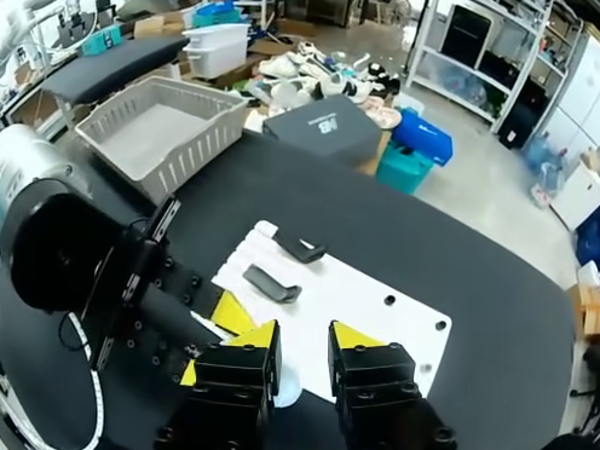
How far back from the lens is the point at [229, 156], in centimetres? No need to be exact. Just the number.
44

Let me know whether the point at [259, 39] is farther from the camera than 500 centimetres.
no

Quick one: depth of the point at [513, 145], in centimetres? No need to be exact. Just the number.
205

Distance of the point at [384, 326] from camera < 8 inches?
no

